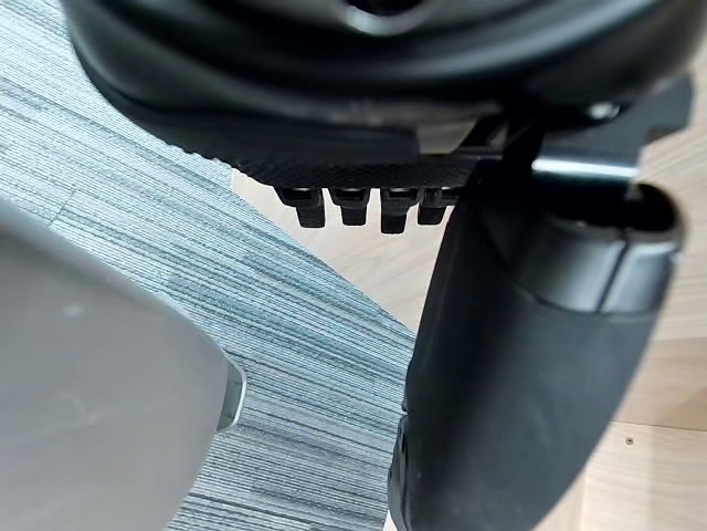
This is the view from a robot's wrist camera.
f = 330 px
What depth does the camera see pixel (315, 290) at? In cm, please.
55.4 cm.
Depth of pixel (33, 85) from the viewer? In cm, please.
43.7 cm.
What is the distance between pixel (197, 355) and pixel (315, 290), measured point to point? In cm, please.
41.8 cm.
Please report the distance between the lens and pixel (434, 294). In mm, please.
63 mm.
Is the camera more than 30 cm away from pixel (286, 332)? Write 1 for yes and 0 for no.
1
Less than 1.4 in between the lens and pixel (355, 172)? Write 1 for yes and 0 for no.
0
